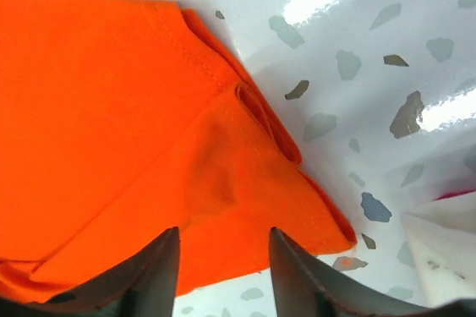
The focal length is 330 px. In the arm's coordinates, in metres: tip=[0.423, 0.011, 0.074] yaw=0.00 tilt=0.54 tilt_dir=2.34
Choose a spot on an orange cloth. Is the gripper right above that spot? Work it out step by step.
Orange cloth: pixel (107, 125)
Going straight down, the gripper lands at: (259, 184)
Offset right in the picture: about -0.106 m
Offset up in the picture: about 0.022 m
Picture right, in the arm's axes = (cos(yaw), sin(yaw)) = (cos(0.00), sin(0.00)) = (1.000, 0.000)
Picture up, in the arm's axes = (-sin(yaw), cos(yaw)) = (0.000, 1.000)
Move = offset right * picture right + offset up * picture up = -0.106 * (1.000, 0.000) + 0.022 * (0.000, 1.000) = (-0.106, 0.022) m
Target = tip + move = (0.423, 0.011) + (-0.106, 0.022) = (0.317, 0.033) m
Length of the move = sqrt((-0.106)^2 + 0.022^2) = 0.108 m
Lined up (within 0.02 m)? 0.108 >= 0.02, so no
